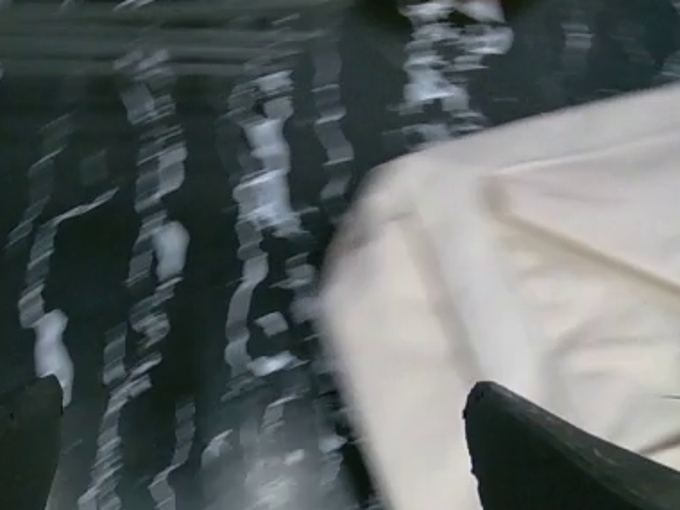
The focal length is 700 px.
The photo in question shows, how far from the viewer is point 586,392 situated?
1.035 feet

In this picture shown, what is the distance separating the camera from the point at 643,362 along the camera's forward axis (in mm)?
314

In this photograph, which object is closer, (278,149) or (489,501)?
(489,501)

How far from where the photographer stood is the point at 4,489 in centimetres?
10.9

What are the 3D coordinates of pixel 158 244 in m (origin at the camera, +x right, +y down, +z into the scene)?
(-0.092, -0.005, 0.346)

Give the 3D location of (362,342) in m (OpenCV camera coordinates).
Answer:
(0.010, 0.041, 0.321)

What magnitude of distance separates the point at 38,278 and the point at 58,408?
0.667 feet

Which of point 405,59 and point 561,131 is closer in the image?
point 561,131

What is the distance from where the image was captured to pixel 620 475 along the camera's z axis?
0.093m

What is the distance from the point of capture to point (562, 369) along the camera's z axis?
320 millimetres

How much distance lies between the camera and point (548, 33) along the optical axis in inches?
17.41

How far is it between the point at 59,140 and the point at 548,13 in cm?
29.8

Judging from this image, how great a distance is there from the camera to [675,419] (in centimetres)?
30.6

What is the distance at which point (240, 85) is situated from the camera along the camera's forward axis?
378 millimetres

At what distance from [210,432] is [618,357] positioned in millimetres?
190

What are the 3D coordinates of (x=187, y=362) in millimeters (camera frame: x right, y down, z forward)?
(-76, 53, 336)

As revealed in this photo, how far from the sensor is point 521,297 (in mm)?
325

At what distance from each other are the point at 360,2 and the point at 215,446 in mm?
260

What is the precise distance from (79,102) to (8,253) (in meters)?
0.086

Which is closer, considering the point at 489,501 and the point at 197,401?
the point at 489,501

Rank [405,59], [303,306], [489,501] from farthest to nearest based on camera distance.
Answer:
[405,59], [303,306], [489,501]

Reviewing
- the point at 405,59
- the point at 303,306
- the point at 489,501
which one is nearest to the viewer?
the point at 489,501

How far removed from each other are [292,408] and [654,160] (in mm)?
211
